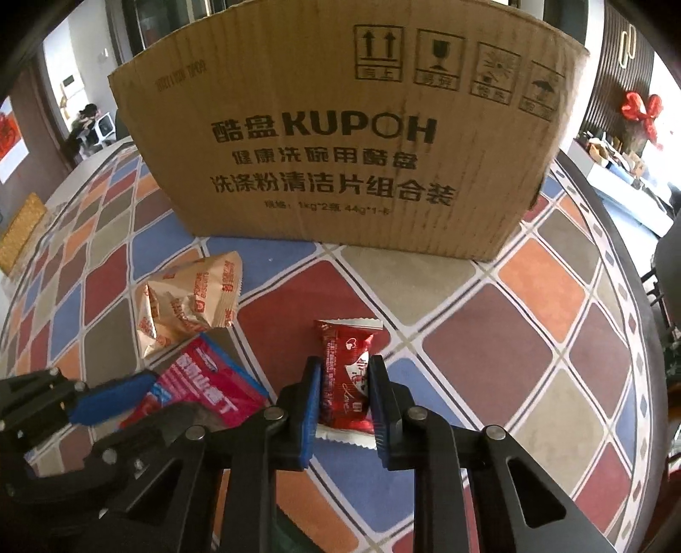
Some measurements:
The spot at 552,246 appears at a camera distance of 16.5 centimeters.
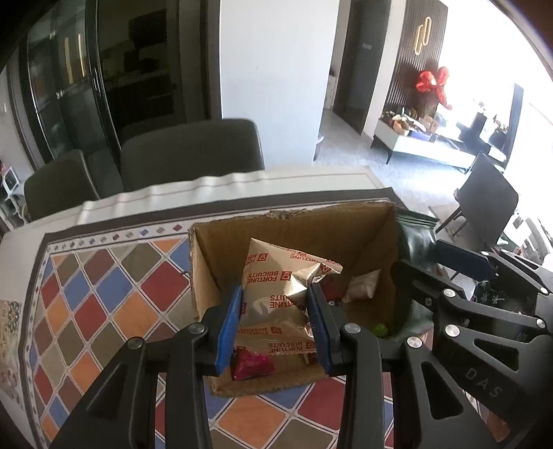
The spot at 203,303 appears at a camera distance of 16.5 centimeters.
